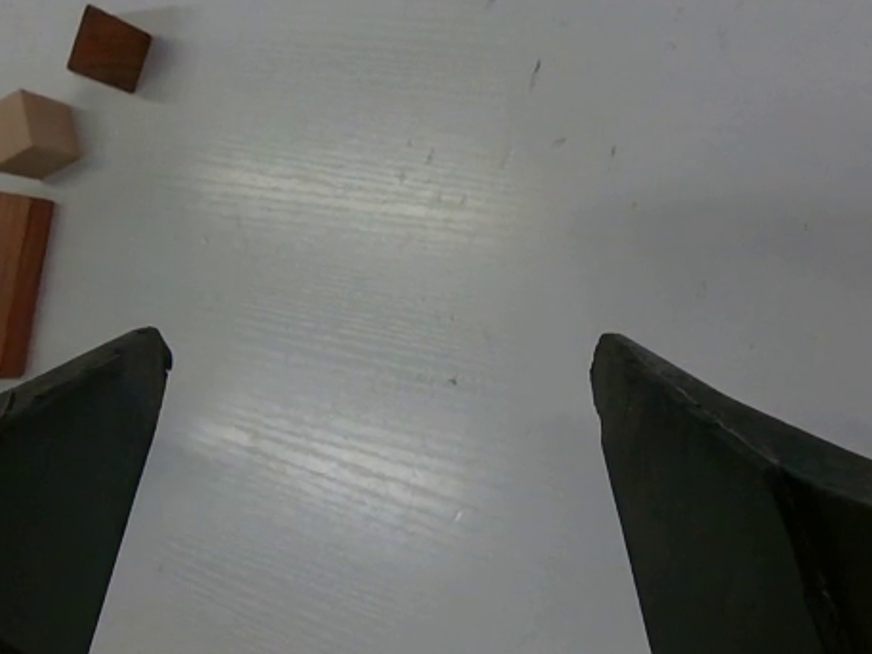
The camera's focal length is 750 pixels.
Suppose the image is mirrored across its vertical midline. Is the reddish-brown block at pixel (16, 229) then right or left of centre? Right.
Would the reddish-brown block at pixel (16, 229) be in the half of this photo touching the neighbouring image if the neighbour went on the right? No.
Of the two sideways gaps around the tan cube at pixel (29, 136), is the gap to the left border the smaller one? Yes.
If something struck the tan cube at pixel (29, 136) on its right as seen in the photo, would the tan cube at pixel (29, 136) move toward the middle or the edge of the frame? The edge.
